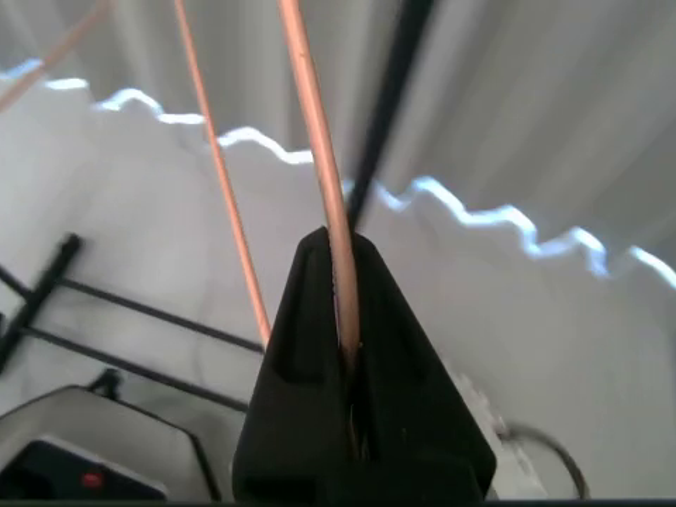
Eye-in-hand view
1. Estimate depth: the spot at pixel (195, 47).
Somewhere near 43.7 in.
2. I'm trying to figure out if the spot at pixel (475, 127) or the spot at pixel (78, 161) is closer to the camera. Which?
It looks like the spot at pixel (475, 127) is nearer.
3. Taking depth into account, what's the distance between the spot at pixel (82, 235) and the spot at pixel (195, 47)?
My estimate is 22.9 in.
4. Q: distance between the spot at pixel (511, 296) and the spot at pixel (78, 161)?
Roughly 50.8 in.
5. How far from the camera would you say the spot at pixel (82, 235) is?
Roughly 46.5 in.
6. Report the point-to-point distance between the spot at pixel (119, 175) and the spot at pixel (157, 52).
roughly 14.2 in
